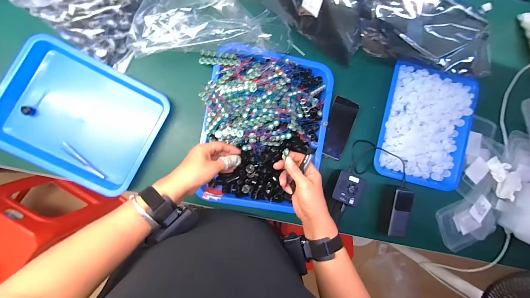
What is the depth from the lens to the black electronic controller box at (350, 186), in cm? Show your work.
Edge pixels: (353, 175), (343, 203)
Real size across the view ≈ 7.5 cm
Size in pixels = √((353 - 343)² + (203 - 175)²) = 30 px
Focal length ≈ 230 px
Distance = focal length · real size / size in pixels = 230 · 7.5 / 30 = 57.5 cm
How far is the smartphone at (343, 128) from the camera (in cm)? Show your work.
Edge pixels: (348, 99), (326, 156)
Real size across the view ≈ 16.5 cm
Size in pixels = √((348 - 326)² + (156 - 99)²) = 61 px
Distance = focal length · real size / size in pixels = 230 · 16.5 / 61 = 62.2 cm
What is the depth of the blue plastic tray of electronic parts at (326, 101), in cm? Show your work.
Edge pixels: (273, 51), (251, 207)
Real size across the view ≈ 37.2 cm
Size in pixels = √((273 - 251)² + (207 - 51)²) = 158 px
Distance = focal length · real size / size in pixels = 230 · 37.2 / 158 = 54.2 cm
